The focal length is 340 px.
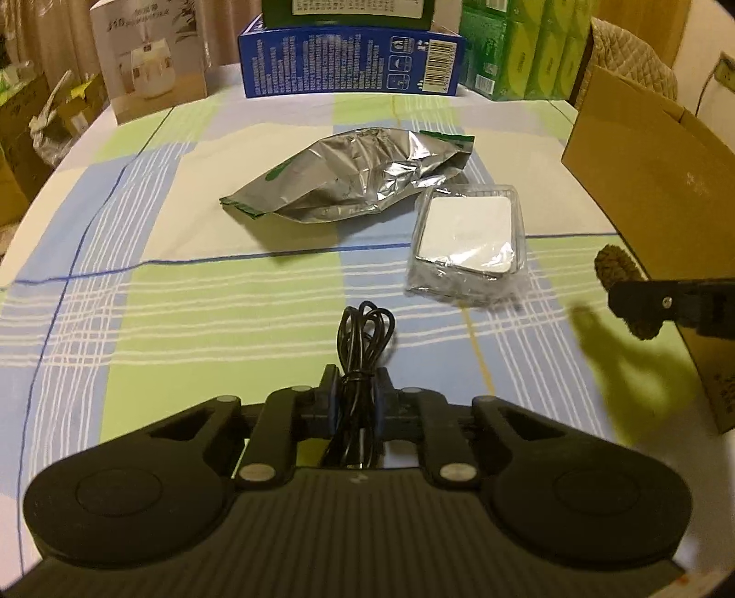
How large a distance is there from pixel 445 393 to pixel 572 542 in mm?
135

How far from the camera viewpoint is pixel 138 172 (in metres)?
0.272

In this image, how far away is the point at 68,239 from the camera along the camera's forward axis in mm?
218

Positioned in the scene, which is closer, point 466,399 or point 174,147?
point 466,399

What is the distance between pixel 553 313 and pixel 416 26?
1.172 ft

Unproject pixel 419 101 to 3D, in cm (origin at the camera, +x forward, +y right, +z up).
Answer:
(36.9, 7.5, 23.2)

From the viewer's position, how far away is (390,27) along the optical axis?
0.317m

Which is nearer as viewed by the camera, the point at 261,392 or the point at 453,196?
the point at 261,392

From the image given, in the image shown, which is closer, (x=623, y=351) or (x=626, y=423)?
(x=626, y=423)

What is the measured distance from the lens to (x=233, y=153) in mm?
288

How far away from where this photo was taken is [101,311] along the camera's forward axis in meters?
0.184

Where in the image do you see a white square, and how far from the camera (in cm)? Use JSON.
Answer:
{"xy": [469, 239], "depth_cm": 18.9}

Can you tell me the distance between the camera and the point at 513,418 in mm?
81

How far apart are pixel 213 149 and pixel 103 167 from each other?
139 mm

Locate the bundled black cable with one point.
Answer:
(365, 341)

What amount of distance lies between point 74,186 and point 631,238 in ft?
1.857

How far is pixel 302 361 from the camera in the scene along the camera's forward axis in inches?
6.97

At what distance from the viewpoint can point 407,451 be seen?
0.147m

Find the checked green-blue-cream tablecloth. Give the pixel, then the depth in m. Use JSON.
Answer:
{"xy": [184, 322], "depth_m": 0.185}

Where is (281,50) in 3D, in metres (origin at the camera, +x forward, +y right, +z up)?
(0.323, -0.090, 0.282)
